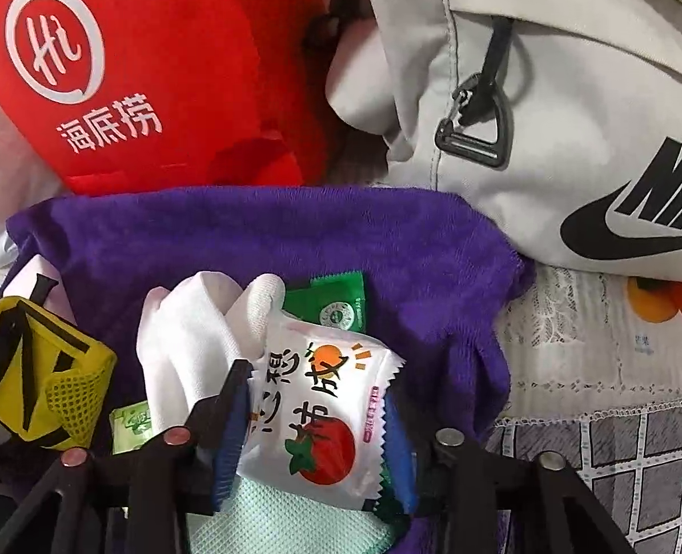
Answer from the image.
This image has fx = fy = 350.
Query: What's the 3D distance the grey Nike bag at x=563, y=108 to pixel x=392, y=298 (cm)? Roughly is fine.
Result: 11 cm
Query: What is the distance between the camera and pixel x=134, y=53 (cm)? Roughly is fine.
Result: 12 cm
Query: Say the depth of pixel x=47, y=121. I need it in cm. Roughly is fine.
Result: 16 cm
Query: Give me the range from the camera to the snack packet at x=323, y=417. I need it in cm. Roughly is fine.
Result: 10 cm
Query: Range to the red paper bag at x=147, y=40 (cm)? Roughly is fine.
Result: 11 cm
